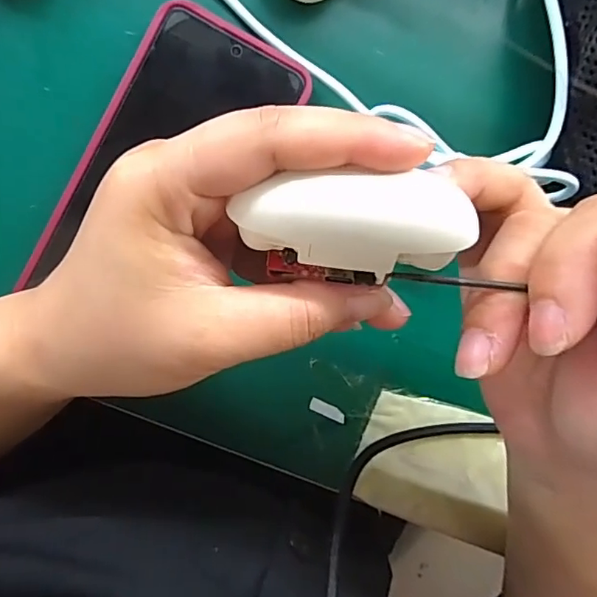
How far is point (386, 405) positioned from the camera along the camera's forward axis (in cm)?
29.0

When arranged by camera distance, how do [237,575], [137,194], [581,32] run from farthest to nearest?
[581,32] > [237,575] > [137,194]

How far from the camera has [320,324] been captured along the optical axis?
15.9 centimetres

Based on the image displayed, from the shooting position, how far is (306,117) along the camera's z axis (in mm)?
130

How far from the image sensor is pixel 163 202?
5.27 inches

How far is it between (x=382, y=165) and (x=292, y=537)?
178mm

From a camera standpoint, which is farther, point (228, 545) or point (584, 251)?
point (228, 545)

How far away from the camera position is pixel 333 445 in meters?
0.29

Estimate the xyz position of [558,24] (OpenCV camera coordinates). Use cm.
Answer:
(11.7, -13.1, 25.8)

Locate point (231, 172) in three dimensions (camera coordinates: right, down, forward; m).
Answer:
(-0.019, -0.034, 0.131)

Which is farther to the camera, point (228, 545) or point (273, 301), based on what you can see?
point (228, 545)

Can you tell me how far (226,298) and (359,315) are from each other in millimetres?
41

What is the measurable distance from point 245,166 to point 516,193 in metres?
0.10

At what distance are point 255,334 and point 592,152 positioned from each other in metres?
0.20

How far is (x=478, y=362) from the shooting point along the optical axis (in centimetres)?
16.4

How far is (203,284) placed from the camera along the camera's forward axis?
149 millimetres

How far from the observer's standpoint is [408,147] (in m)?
0.14

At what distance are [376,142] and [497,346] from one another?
0.07m

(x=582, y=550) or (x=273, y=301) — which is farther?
(x=582, y=550)

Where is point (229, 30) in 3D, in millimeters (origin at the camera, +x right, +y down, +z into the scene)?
(-33, -125, 225)

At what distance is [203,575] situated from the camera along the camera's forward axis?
0.709ft

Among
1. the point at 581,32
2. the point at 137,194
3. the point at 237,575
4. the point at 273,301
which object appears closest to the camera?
the point at 137,194

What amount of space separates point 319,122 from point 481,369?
3.35 inches
